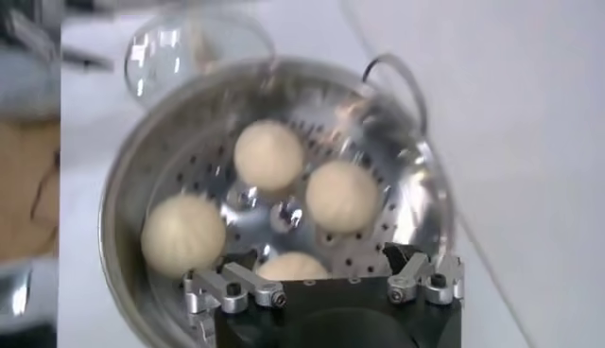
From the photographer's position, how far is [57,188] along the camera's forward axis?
1215 millimetres

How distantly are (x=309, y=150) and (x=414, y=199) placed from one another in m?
0.134

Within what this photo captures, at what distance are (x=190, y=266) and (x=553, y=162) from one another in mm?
669

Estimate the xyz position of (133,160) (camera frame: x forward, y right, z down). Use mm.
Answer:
(282, -156, -18)

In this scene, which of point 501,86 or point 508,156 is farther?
point 501,86

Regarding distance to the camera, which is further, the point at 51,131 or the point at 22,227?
the point at 51,131

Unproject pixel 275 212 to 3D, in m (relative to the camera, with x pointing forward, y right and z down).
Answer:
(0.342, -0.032, 0.036)

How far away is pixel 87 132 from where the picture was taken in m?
0.527

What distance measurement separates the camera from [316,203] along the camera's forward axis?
12.56 inches

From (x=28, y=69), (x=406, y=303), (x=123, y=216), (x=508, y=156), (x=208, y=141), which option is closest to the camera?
(x=406, y=303)

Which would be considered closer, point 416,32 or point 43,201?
point 416,32

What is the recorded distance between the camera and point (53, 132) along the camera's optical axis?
4.355 feet

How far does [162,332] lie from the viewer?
235 mm

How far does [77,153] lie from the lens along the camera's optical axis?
1.665 ft

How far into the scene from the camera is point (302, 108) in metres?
0.385

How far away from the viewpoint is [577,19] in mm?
782

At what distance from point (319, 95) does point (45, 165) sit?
1.396 meters

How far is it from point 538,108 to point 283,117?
1.910ft

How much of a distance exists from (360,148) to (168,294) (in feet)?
0.813

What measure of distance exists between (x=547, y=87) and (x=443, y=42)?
0.807ft

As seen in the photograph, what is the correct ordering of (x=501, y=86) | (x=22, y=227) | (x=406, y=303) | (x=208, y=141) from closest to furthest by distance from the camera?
(x=406, y=303) → (x=208, y=141) → (x=501, y=86) → (x=22, y=227)

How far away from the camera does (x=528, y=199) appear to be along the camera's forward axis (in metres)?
0.551

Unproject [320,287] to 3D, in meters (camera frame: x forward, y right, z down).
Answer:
(0.160, 0.008, 0.055)
